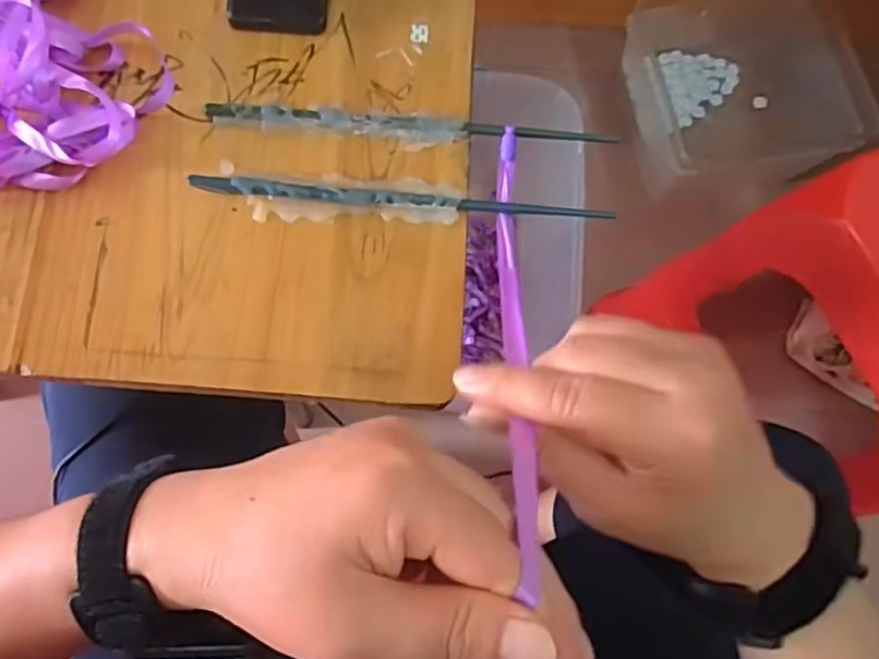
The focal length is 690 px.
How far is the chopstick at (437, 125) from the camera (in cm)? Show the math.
Edges: (203, 107), (616, 144)
Real size ≈ 23.9 cm
Size in pixels = √((616 - 203)² + (144 - 107)²) = 415 px
Depth = focal length × real size / size in pixels = 690 × 23.9 / 415 = 39.7 cm
